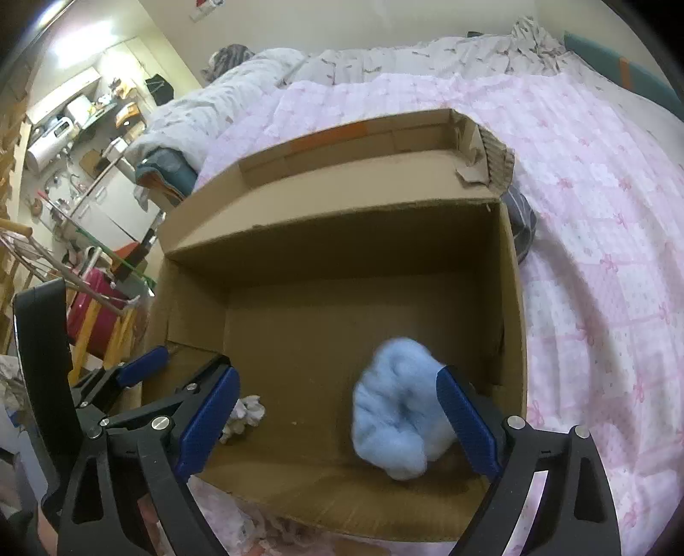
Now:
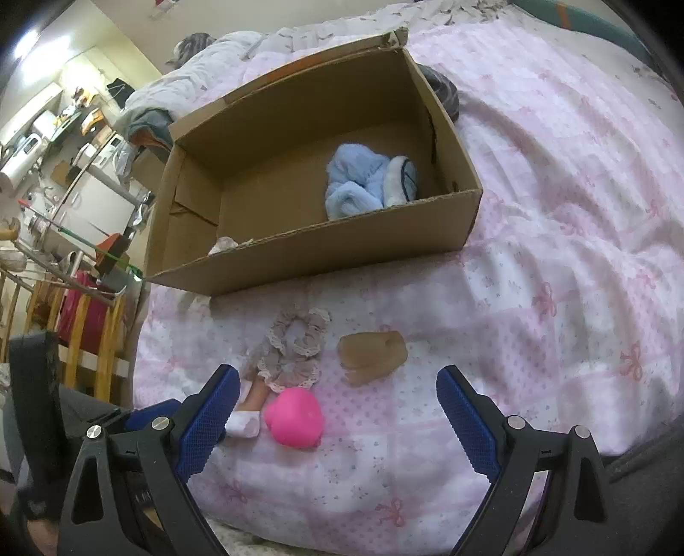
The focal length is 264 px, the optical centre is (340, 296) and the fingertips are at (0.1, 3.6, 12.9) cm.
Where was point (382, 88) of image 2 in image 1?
[448, 244]
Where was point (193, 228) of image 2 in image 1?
[190, 366]
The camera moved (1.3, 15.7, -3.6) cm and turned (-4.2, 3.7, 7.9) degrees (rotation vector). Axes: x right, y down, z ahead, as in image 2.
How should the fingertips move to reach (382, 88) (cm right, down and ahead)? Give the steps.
Match in image 1: (448, 244)
Lens distortion: too large to triangulate
Estimated depth ≈ 20.7 cm
Right of the camera ≈ 4.4 cm
Down from the camera ≈ -21.5 cm
Offset = (right, down, depth) - fingertips = (4.4, -21.5, 20.7) - (0.1, 3.6, 12.9) = (4.3, -25.1, 7.8) cm
Between the fingers? no
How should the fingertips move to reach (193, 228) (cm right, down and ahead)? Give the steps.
Match in image 1: (190, 366)
Lens distortion: too large to triangulate
Estimated depth ≈ 26.8 cm
Right of the camera ≈ -17.2 cm
Down from the camera ≈ -8.0 cm
Offset = (right, down, depth) - fingertips = (-17.2, -8.0, 26.8) - (0.1, 3.6, 12.9) = (-17.3, -11.6, 13.9) cm
Between the fingers? no
